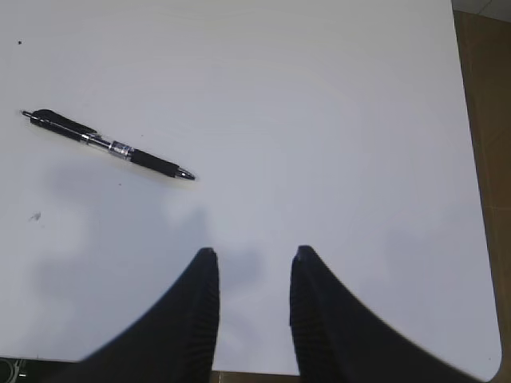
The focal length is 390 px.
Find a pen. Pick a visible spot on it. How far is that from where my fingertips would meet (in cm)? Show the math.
Where the fingertips would meet: pixel (253, 258), depth: about 12.1 cm
Pen: pixel (45, 119), depth: about 31.6 cm
Forward = object depth - fingertip depth = 31.6 - 12.1 = 19.5 cm
Right of the fingertips: about -16.8 cm
Down from the fingertips: about -7.1 cm
Straight-line distance = sqrt(forward^2 + right^2 + down^2) = sqrt(19.5^2 + (-16.8)^2 + (-7.1)^2) = 26.7 cm
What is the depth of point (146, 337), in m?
0.07
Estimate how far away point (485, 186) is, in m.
1.26
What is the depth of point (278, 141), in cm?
36.1
